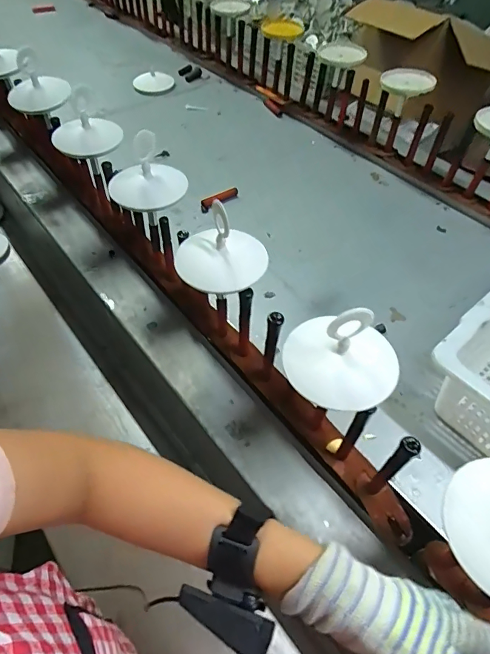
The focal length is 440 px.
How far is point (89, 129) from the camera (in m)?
0.742
